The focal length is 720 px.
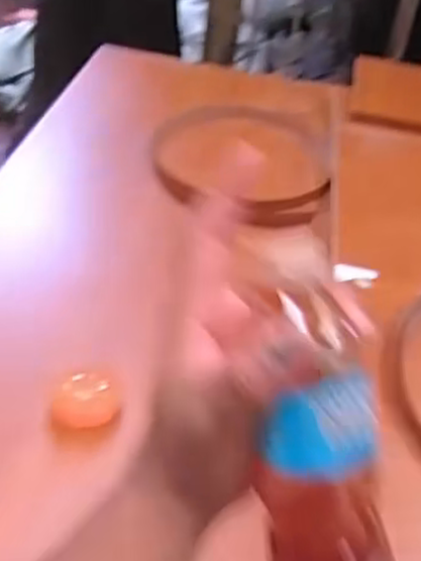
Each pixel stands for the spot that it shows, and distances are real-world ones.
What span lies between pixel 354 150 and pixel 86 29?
1153 mm

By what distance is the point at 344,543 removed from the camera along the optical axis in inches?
11.71

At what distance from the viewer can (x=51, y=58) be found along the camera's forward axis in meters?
2.143

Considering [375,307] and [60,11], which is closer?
[375,307]

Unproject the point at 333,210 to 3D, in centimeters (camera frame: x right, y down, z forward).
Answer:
(17.8, -10.1, 104.8)

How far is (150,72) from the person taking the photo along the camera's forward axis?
143.8 centimetres

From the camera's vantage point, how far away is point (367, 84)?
1346mm

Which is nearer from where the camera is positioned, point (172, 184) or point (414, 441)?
point (414, 441)

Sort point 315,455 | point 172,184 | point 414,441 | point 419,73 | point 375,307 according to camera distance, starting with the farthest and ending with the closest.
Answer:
1. point 419,73
2. point 172,184
3. point 375,307
4. point 414,441
5. point 315,455

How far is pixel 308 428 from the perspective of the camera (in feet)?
0.909

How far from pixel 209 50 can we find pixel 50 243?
1250mm

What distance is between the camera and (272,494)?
298mm

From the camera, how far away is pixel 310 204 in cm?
108.7

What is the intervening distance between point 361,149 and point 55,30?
1.256 m

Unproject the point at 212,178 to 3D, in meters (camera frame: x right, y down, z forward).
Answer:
(0.003, -0.158, 1.118)

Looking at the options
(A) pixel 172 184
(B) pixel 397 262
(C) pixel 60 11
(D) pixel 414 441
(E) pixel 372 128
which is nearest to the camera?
(D) pixel 414 441

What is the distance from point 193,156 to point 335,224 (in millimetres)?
264

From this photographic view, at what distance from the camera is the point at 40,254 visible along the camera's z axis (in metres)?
0.949

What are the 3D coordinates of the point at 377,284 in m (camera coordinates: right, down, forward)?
(0.207, 0.004, 0.902)

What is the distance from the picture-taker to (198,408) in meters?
0.278

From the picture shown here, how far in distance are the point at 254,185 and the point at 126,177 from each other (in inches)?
7.80

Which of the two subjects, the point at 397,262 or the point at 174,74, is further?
the point at 174,74
